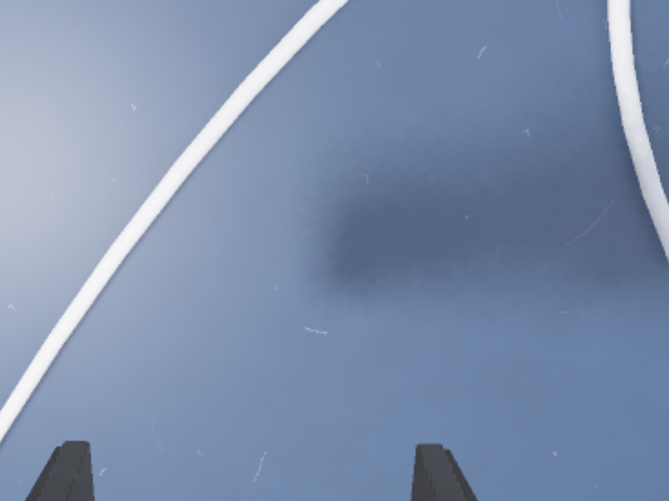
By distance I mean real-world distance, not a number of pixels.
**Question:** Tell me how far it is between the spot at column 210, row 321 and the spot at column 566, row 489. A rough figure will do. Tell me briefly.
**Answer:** Around 6 inches.

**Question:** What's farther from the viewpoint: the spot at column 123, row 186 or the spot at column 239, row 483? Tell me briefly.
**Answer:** The spot at column 239, row 483 is further away.

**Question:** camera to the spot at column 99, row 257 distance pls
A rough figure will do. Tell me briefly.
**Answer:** It's roughly 10 inches from the lens.

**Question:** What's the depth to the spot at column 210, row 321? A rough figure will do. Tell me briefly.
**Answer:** Looks like 10 inches.

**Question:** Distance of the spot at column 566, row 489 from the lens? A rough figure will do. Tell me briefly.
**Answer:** Depth: 12 inches.

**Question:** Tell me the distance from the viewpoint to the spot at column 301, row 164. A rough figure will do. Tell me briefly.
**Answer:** It's about 10 inches away.

